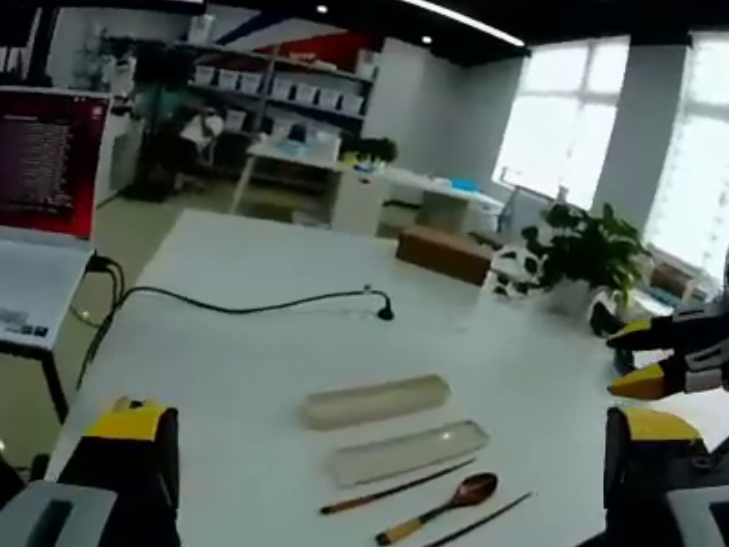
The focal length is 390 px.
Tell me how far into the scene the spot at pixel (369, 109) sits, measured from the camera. 566.1 centimeters
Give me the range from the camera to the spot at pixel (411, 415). 55.1 centimeters
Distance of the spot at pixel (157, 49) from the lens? 312.2 centimeters
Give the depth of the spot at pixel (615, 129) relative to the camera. 268.3 centimeters
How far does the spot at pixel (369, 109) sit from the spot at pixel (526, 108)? 251.1 centimeters
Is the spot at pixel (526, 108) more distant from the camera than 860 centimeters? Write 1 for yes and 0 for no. 0
